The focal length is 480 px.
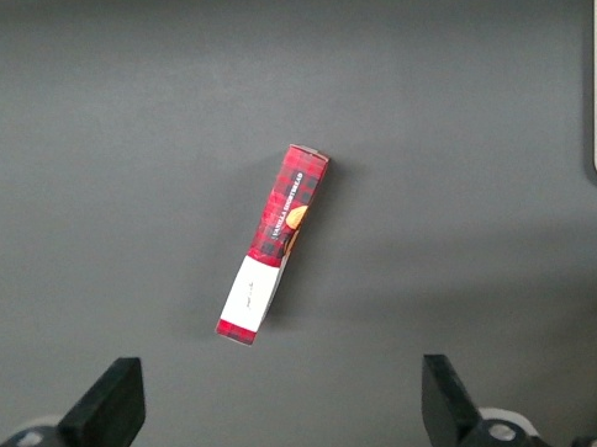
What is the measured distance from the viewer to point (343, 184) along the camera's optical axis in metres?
0.55

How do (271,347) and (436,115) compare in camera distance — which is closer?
(436,115)

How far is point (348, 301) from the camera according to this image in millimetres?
569

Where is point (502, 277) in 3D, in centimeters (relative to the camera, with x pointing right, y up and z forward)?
(23.9, -6.3, 55.2)

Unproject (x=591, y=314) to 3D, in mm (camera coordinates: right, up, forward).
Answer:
(344, -107, 551)

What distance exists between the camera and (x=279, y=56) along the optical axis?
53.0 centimetres

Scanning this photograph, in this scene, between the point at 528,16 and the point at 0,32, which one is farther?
the point at 0,32

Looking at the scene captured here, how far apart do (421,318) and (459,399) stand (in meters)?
0.47

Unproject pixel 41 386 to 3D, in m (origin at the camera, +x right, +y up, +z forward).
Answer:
(-0.320, -0.203, 0.613)

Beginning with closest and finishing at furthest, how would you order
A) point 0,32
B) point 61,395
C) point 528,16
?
point 528,16, point 0,32, point 61,395

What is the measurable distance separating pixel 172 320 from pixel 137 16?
0.36 m

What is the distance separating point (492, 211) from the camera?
0.54 metres

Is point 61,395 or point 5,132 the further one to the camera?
point 61,395

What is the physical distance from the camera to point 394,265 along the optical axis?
559 mm

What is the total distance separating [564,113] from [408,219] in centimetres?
20.9

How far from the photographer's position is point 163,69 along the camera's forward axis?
0.54 m

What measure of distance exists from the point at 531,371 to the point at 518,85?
13.27 inches

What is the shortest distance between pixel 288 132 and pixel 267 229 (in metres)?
0.13

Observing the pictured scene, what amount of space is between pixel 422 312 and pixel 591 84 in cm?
32.0

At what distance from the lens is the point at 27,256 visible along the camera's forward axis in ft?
1.92

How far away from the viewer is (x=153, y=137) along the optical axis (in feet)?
1.82

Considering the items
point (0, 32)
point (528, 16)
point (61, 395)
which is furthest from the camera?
point (61, 395)

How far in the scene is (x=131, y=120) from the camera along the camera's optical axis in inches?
21.75
